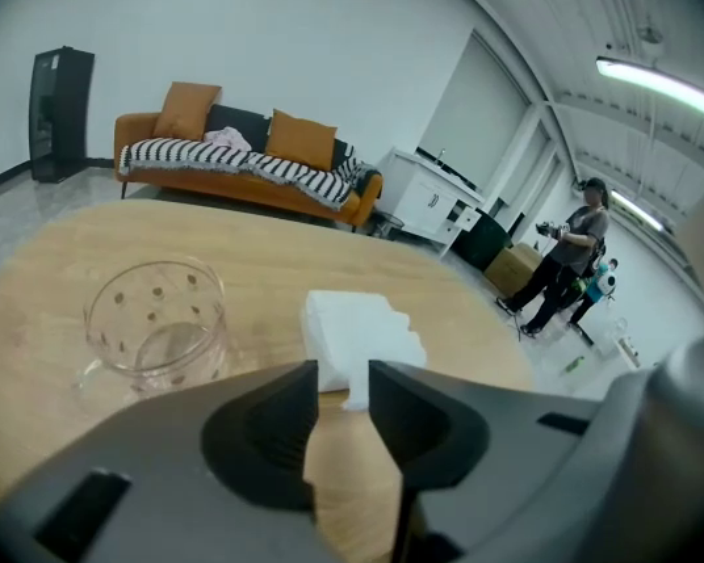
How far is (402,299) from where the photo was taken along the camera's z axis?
354mm

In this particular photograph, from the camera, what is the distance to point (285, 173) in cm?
103.2

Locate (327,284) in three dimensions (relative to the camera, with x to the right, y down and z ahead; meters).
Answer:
(-0.038, 0.004, 0.306)

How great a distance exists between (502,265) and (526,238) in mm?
2214

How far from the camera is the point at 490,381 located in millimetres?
274

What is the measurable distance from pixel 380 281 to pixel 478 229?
250.3 centimetres

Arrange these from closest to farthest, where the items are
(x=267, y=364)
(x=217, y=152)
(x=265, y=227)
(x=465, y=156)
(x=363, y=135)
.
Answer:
(x=267, y=364)
(x=265, y=227)
(x=217, y=152)
(x=363, y=135)
(x=465, y=156)

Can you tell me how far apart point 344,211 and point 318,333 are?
1.214 metres

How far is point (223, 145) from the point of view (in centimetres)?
98.9

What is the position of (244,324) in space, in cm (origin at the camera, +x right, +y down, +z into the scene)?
(-11.6, 4.9, 19.9)

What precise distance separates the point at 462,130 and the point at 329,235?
2.633 meters

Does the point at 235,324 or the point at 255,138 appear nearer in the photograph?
the point at 235,324

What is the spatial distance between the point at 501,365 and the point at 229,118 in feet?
6.470

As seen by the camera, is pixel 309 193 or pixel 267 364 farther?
pixel 309 193

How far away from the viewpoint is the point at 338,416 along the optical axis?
16.7 centimetres

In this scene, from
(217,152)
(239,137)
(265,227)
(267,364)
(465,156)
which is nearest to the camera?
(267,364)

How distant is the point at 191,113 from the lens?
823mm

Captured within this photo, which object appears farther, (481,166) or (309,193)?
(481,166)

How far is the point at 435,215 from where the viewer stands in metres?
1.809

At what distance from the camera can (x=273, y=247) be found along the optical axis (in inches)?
12.64

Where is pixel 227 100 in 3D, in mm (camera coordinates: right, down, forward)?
(-956, -1369, 1003)

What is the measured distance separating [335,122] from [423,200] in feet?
3.408

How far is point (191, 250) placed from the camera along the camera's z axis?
23.6 centimetres
